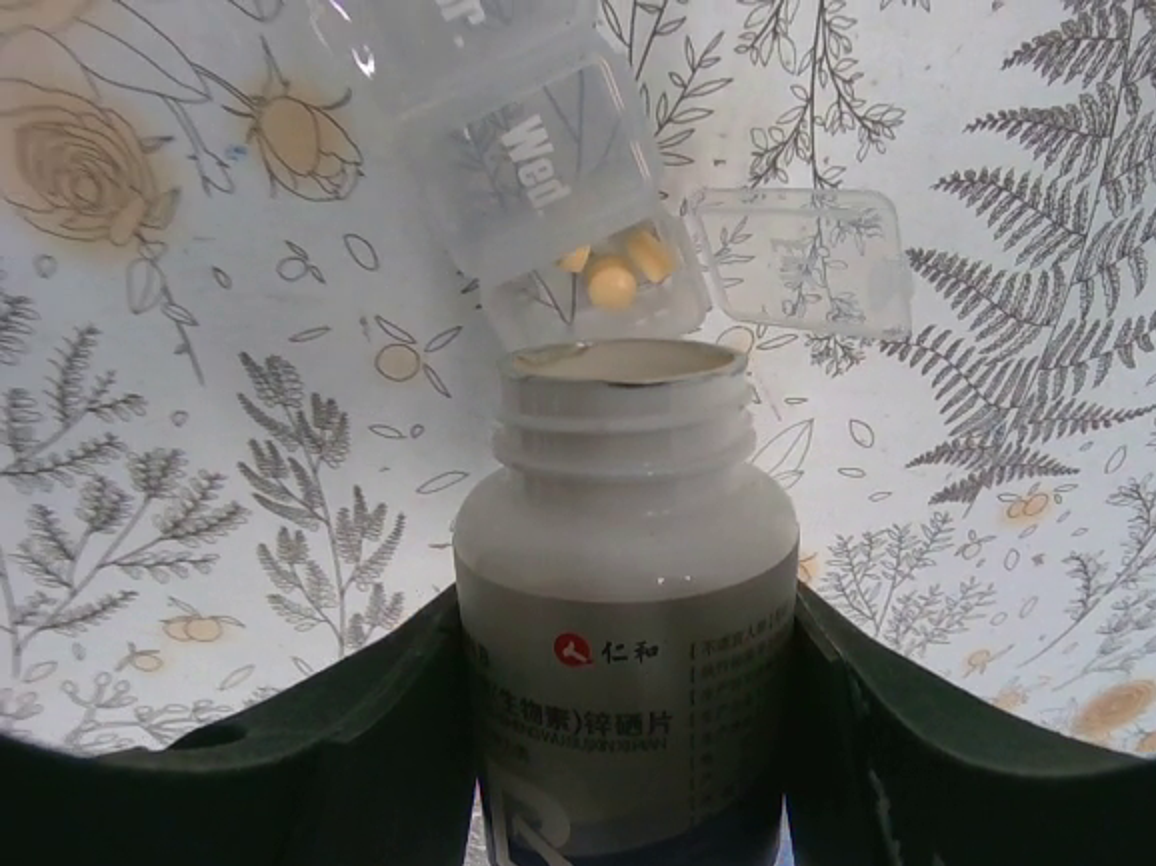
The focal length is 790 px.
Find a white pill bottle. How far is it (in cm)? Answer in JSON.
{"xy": [625, 555], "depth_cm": 9.5}
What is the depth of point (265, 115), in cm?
13.6
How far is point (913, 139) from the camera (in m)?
0.162
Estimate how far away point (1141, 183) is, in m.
0.180
